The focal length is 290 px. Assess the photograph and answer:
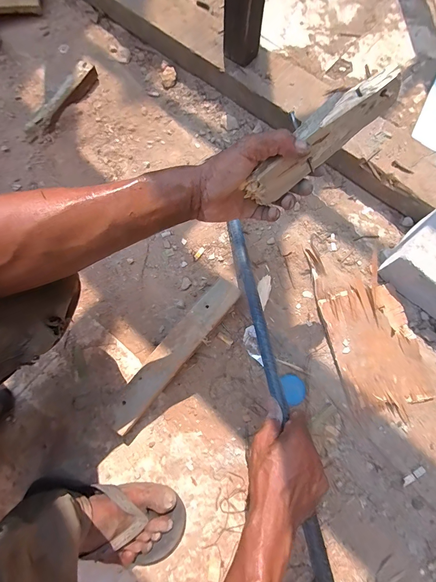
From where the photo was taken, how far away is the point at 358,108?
0.289 m

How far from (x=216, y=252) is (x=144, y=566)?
0.551m

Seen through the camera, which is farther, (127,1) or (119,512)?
(127,1)

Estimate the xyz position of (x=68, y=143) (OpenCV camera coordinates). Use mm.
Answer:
(-345, -342, 675)

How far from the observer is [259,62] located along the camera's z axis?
0.652m

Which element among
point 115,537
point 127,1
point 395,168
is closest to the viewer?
point 115,537

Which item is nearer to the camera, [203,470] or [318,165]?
[318,165]

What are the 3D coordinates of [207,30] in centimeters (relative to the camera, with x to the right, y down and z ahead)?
(-2.4, -60.9, 68.2)

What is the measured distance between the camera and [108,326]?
572 millimetres

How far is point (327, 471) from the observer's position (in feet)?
1.647

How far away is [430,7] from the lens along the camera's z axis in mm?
766

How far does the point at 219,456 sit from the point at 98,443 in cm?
21.4

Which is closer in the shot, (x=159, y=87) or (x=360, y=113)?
(x=360, y=113)

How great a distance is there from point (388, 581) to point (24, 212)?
0.726 meters

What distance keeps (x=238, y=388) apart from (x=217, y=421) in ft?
0.227

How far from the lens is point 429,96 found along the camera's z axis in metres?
0.673

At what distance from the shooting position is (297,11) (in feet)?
2.544

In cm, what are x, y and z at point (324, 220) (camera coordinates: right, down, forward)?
(22.9, -15.1, 62.7)

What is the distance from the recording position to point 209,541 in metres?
0.483

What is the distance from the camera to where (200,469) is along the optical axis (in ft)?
1.665

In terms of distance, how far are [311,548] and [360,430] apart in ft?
0.735

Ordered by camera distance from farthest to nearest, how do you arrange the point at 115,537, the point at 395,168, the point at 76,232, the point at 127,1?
the point at 127,1 > the point at 395,168 > the point at 115,537 > the point at 76,232

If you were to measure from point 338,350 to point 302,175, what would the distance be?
13.07 inches
